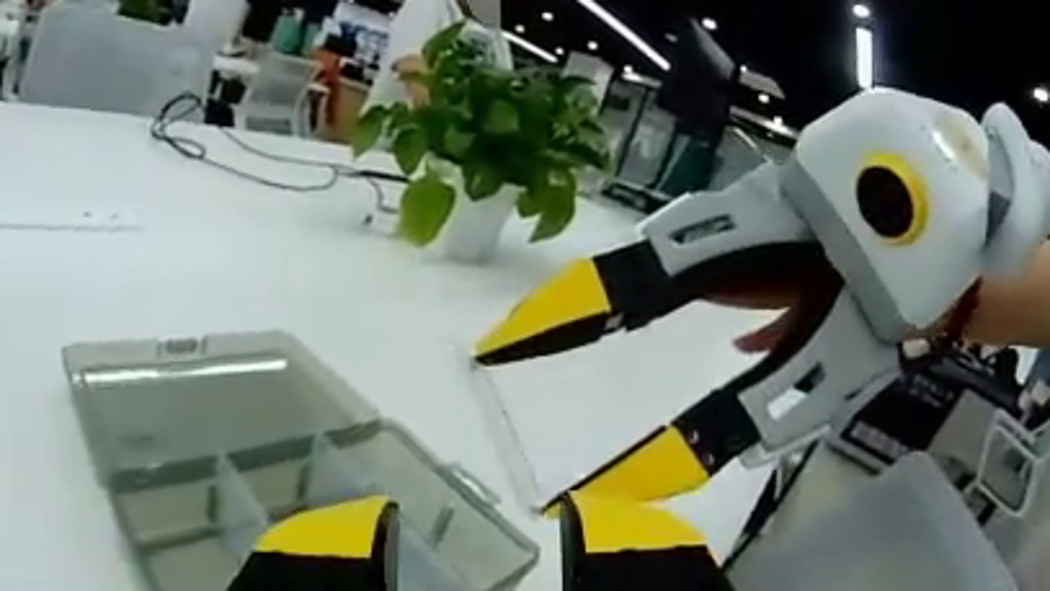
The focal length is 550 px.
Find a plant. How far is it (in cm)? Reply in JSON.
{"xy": [517, 127], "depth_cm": 66.9}
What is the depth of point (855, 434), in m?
2.354
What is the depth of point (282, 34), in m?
3.426
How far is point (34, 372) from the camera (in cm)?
24.8
